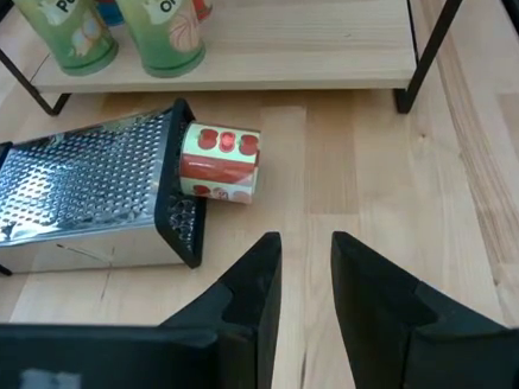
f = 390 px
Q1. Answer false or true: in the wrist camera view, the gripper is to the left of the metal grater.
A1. False

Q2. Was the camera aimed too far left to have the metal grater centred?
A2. No

